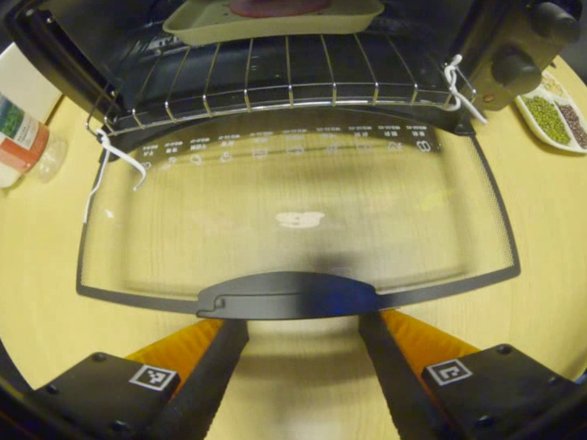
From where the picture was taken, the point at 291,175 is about 0.174 metres away.
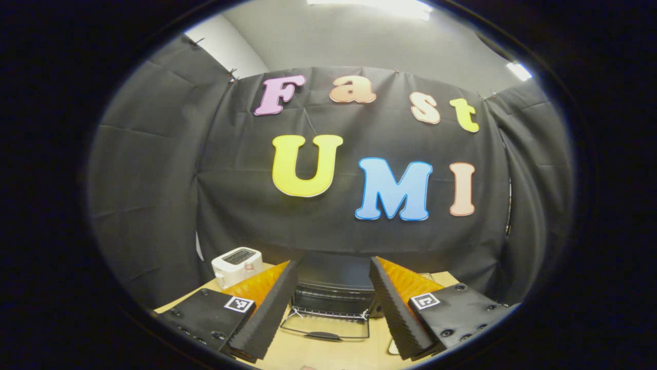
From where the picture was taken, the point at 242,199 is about 0.791 metres away.
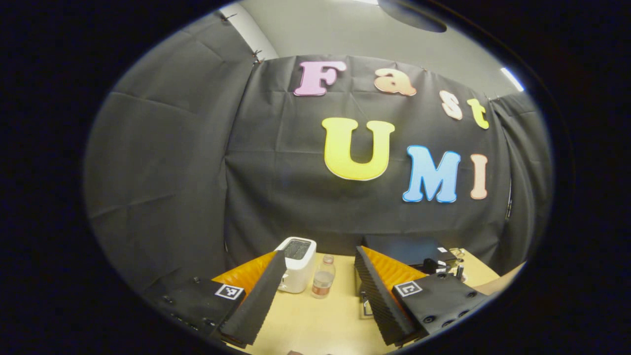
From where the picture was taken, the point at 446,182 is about 0.640 metres away.
